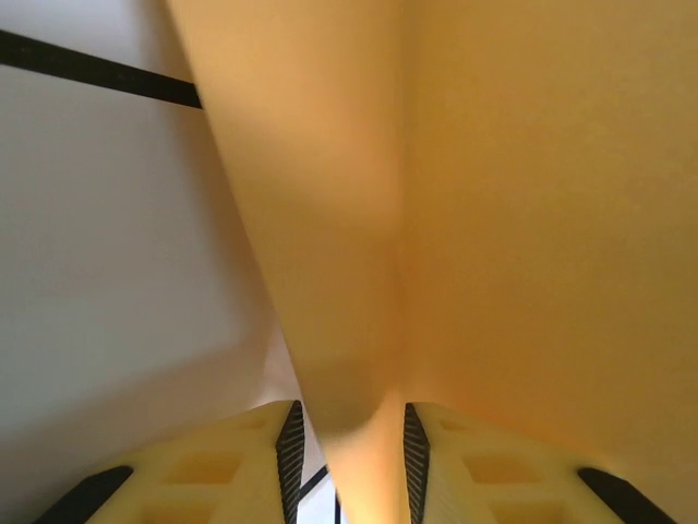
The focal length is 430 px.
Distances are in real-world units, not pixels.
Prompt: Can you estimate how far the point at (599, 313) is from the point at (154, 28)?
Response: 8.9 cm

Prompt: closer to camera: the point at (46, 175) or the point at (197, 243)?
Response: the point at (46, 175)

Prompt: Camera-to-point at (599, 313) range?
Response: 7.8 cm

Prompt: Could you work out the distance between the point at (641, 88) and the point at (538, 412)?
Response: 6.3 cm

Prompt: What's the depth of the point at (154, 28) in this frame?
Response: 6.7 cm

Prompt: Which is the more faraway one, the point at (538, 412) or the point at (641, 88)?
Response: the point at (538, 412)

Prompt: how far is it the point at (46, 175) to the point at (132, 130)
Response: 1.5 cm

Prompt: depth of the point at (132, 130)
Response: 6.6 cm

